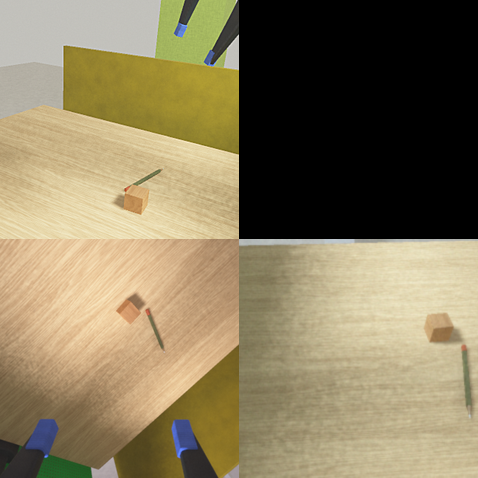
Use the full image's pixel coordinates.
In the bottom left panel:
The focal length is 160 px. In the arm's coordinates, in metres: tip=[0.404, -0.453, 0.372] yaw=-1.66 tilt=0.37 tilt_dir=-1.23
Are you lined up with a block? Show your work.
Block: at (128, 312)
Going straight down, the gripper lands at: (80, 313)
Error right in the picture ≈ 0.100 m
Error up in the picture ≈ 0.003 m
Picture right, in the arm's axes = (cos(yaw), sin(yaw)) = (cos(-1.66), sin(-1.66)) = (-0.089, -0.996)
Picture up, in the arm's axes = (-sin(yaw), cos(yaw)) = (0.996, -0.089)
Move = error right × picture right + error up × picture up = 0.100 × (-0.089, -0.996) + 0.003 × (0.996, -0.089) = (-0.006, -0.100) m
New position = tip + move = (0.404, -0.453) + (-0.006, -0.100) = (0.398, -0.553) m
Length of the move = √((-0.006)² + (-0.100)²) = 0.100 m
Lined up (within 0.02 m)? 0.100 ≥ 0.02, so no
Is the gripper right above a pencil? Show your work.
Pencil: at (154, 329)
Going straight down, the gripper lands at: (80, 313)
Error right in the picture ≈ 0.181 m
Error up in the picture ≈ -0.053 m
Picture right, in the arm's axes = (cos(yaw), sin(yaw)) = (cos(-1.66), sin(-1.66)) = (-0.089, -0.996)
Picture up, in the arm's axes = (-sin(yaw), cos(yaw)) = (0.996, -0.089)
Move = error right × picture right + error up × picture up = 0.181 × (-0.089, -0.996) + (-0.053) × (0.996, -0.089) = (-0.069, -0.176) m
New position = tip + move = (0.404, -0.453) + (-0.069, -0.176) = (0.335, -0.629) m
Length of the move = √((-0.069)² + (-0.176)²) = 0.189 m
Lined up (within 0.02 m)? 0.189 ≥ 0.02, so no
